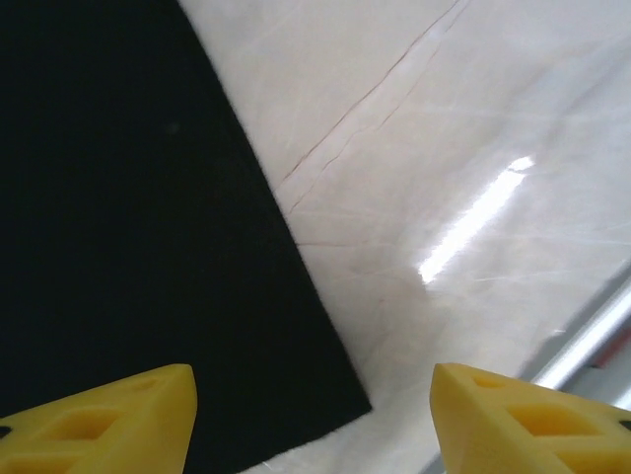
distance from fingertips to the t-shirt @ 128,246?
A: 6.3 cm
B: 4.1 cm
=> A
